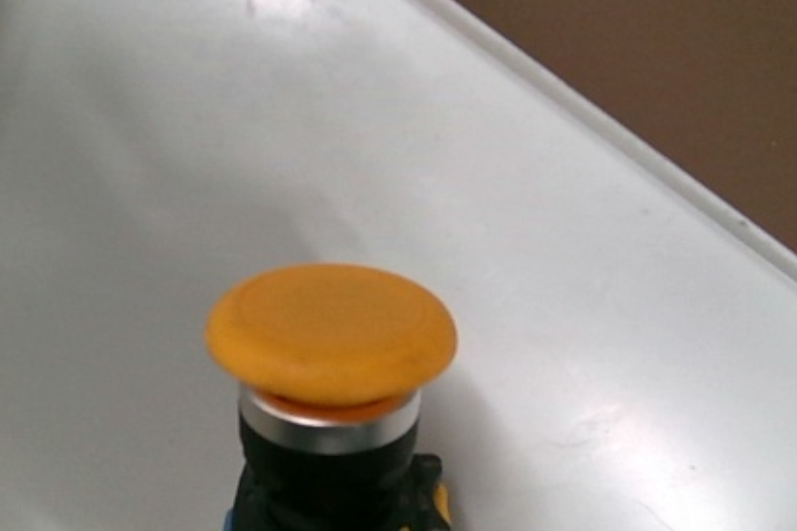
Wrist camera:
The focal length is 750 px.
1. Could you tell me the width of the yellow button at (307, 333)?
It's about 37 mm across.
